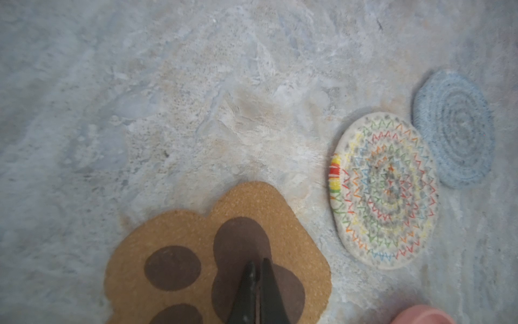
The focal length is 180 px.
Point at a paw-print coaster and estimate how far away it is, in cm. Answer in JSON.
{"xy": [175, 267], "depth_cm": 8.7}
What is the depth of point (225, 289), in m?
0.092
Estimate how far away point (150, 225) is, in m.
0.085
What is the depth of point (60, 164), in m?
0.080
